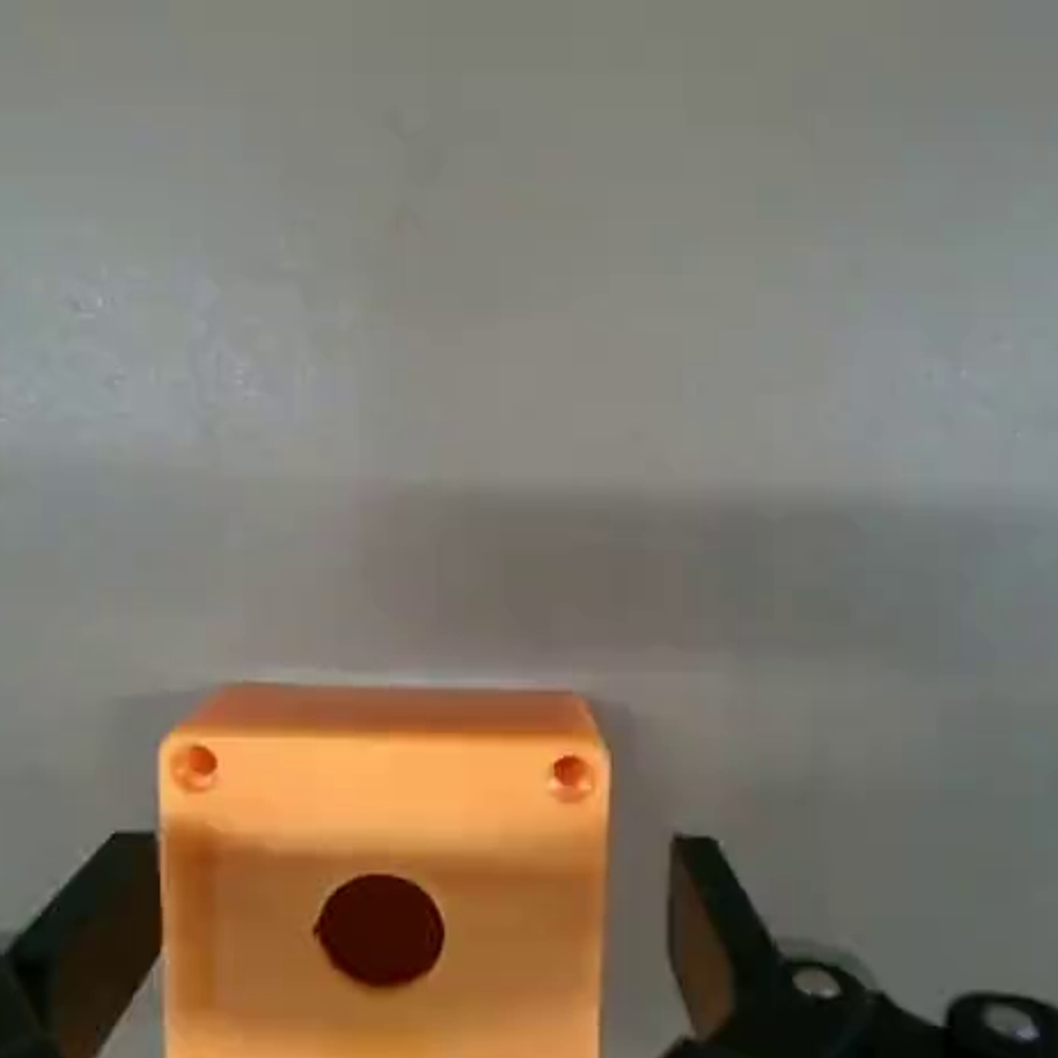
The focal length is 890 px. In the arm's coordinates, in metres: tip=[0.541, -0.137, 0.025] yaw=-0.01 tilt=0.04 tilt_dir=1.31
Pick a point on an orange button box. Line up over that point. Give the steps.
Orange button box: at (383, 889)
Going straight down, the gripper lands at: (419, 850)
Gap right in the image ≈ -0.006 m
Gap up in the image ≈ -0.006 m
Image right, in the arm's axes = (cos(yaw), sin(yaw)) = (cos(-0.01), sin(-0.01)) = (1.000, -0.010)
Image up, in the arm's axes = (-sin(yaw), cos(yaw)) = (0.010, 1.000)
Move = gap right × image right + gap up × image up = -0.006 × (1.000, -0.010) + (-0.006) × (0.010, 1.000) = (-0.006, -0.006) m
Goal = tip + move = (0.541, -0.137) + (-0.006, -0.006) = (0.535, -0.143) m
Distance to move = √((-0.006)² + (-0.006)²) = 0.008 m
Lined up already (within 0.02 m)? 0.008 < 0.02, so yes
